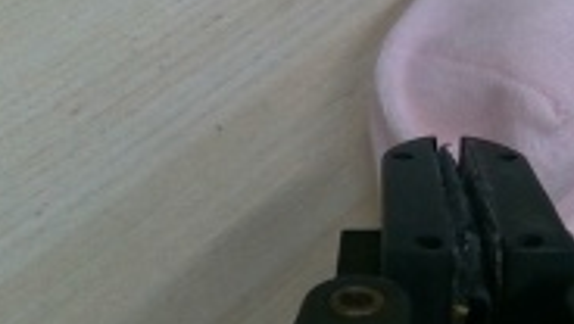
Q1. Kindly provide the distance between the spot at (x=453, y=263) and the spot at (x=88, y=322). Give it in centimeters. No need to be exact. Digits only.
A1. 7

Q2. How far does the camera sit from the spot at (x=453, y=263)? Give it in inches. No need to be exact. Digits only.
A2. 3

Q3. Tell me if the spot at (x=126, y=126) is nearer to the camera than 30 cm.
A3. Yes

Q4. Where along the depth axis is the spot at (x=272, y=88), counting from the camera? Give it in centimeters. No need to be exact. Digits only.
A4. 13

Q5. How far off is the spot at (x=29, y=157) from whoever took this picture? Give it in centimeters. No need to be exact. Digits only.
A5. 13

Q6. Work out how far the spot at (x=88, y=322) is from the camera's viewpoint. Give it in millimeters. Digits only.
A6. 121

